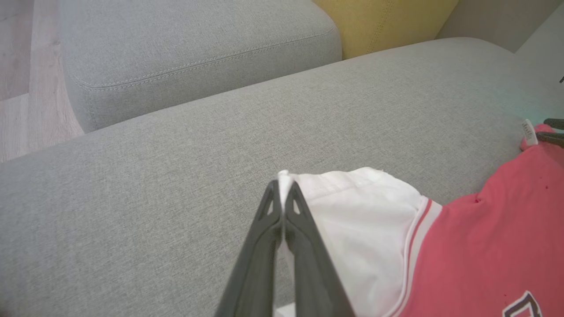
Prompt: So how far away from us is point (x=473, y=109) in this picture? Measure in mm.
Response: 278 millimetres.

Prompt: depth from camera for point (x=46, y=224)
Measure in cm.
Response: 16.2 centimetres.

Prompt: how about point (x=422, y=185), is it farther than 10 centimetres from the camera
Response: Yes.

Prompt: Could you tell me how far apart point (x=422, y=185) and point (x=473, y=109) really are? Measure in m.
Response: 0.170 metres.

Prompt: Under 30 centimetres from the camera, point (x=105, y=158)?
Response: Yes.

